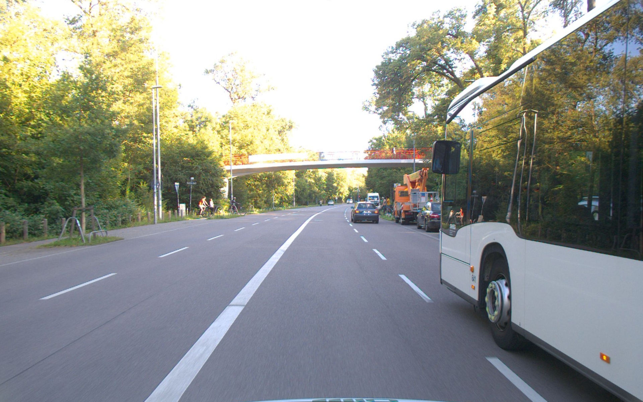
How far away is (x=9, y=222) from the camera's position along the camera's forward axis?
68.7ft

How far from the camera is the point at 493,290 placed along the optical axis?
598 centimetres

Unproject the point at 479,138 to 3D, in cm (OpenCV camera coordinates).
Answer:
(201, -75, 715)

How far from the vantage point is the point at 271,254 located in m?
14.9

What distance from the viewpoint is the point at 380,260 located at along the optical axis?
14026mm

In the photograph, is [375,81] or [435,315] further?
[375,81]

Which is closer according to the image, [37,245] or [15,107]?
[37,245]

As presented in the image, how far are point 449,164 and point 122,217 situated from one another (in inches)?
1064

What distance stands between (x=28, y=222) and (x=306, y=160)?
1739 inches

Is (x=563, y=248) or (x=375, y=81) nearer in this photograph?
(x=563, y=248)

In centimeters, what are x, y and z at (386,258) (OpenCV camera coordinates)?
(161, 154, 1443)

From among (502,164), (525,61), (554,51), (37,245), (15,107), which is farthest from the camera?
(15,107)

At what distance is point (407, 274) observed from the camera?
11342 millimetres

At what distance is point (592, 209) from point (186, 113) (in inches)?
2958

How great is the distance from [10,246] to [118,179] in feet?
40.0

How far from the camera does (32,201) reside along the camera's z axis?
24730 mm

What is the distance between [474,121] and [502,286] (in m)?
2.08

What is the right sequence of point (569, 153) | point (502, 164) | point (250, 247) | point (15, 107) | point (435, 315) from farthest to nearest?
point (15, 107) > point (250, 247) > point (435, 315) > point (502, 164) > point (569, 153)

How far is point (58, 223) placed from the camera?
2511cm

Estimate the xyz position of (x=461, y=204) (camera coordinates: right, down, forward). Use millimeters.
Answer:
(1803, 88, 7237)

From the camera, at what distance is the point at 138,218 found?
115ft

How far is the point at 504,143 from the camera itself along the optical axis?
19.0 feet

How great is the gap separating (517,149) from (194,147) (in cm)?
5443
